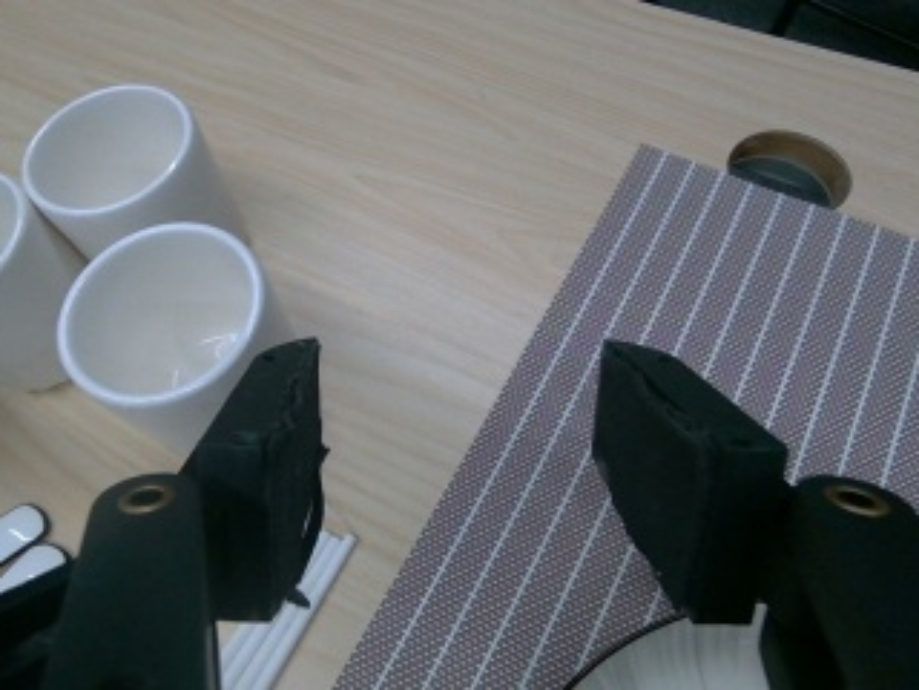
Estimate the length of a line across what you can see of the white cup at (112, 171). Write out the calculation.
Actual size ≈ 6.3 cm
Edges: (24, 181), (209, 160)
Size in the image = √((209 - 24)² + (181 - 160)²) = 186 px
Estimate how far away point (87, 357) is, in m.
0.19
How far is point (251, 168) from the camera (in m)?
0.30
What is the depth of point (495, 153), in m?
0.29
